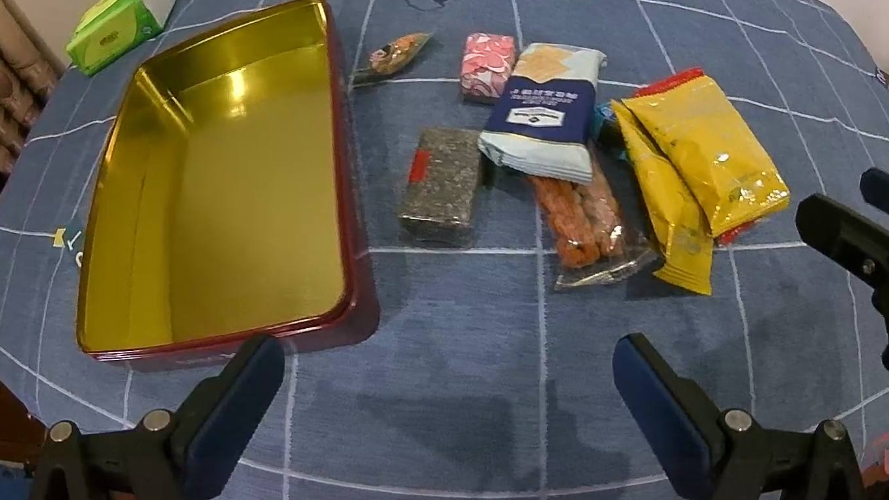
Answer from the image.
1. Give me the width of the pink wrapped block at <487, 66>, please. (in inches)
1.3
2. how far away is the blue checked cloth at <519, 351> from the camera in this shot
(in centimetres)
18.5
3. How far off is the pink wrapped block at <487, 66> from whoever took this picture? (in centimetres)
23.9
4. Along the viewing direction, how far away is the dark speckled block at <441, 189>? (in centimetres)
19.8
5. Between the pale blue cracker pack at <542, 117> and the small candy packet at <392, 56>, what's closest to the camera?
pale blue cracker pack
